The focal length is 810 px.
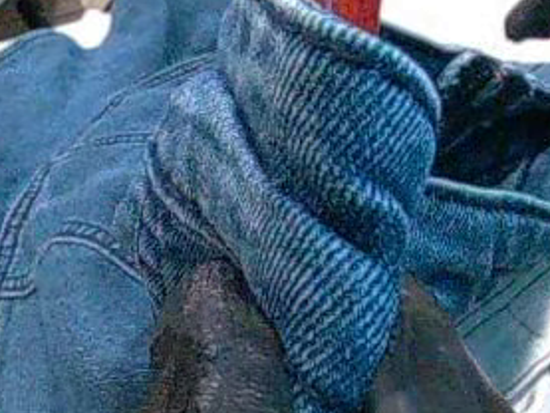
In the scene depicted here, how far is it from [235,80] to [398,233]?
2.4 cm

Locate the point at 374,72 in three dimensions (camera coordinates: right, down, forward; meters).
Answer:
(0.008, -0.011, 0.068)

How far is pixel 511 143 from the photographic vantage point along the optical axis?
294 millimetres

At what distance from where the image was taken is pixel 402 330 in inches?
2.86

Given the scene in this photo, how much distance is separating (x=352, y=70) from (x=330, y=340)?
0.02 meters

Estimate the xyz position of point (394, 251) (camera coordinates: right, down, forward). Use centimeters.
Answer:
(1.0, 0.4, 7.0)

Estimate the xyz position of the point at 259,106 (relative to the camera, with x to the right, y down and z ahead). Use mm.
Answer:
(-2, -9, 75)

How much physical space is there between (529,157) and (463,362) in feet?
0.80

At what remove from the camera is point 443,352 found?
0.07 m

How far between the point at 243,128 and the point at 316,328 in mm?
23

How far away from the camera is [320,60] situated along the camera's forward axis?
0.223ft

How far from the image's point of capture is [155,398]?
0.214 ft

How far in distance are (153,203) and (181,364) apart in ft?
0.12

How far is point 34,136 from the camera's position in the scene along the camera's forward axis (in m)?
0.39

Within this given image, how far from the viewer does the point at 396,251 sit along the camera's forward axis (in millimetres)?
70

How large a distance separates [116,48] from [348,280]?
1.359 ft

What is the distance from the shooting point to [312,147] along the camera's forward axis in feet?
0.23

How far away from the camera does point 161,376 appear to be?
0.07 m
